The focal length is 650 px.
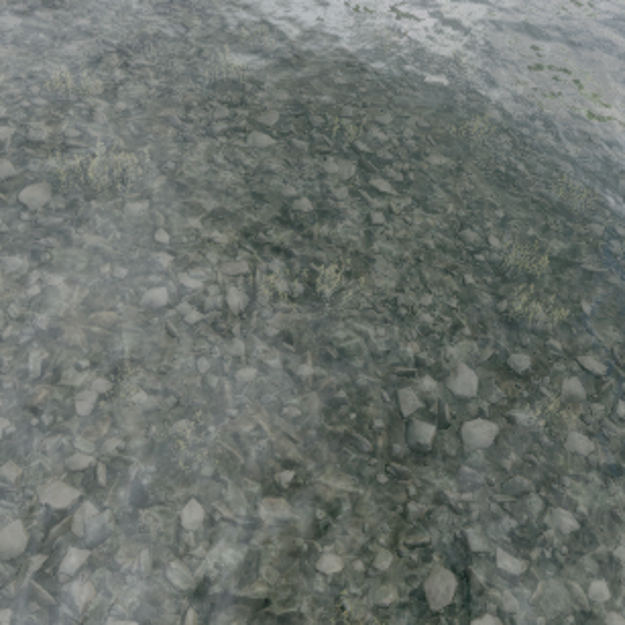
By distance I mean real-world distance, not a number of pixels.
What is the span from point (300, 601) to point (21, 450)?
5.81 feet

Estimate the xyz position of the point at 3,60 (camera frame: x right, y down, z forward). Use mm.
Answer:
(-2807, -2346, 6088)

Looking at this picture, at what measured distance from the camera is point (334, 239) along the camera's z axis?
5349 millimetres

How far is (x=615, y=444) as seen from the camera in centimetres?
448

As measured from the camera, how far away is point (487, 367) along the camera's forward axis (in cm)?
476

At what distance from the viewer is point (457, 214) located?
18.7 feet

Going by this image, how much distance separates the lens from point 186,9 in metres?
7.24

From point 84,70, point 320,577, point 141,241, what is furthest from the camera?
point 84,70

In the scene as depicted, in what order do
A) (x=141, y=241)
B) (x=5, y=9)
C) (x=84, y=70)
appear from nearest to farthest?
(x=141, y=241) < (x=84, y=70) < (x=5, y=9)

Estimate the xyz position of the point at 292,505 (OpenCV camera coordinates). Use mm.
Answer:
(-95, 1106, 3956)

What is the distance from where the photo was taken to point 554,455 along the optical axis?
437 centimetres

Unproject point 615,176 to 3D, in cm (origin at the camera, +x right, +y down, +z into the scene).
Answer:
(321, -145, 647)

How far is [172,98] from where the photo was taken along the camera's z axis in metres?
6.14

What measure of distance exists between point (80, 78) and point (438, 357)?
13.5 feet

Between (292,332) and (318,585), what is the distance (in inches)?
66.3

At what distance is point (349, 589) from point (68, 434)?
184 centimetres

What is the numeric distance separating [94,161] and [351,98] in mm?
2725

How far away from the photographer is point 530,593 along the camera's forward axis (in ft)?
12.3

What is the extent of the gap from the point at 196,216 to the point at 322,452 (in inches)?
86.6

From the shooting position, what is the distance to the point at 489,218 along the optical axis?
5.76 metres

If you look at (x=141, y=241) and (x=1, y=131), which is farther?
(x=1, y=131)

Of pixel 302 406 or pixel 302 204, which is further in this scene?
pixel 302 204

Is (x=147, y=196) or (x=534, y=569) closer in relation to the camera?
(x=534, y=569)
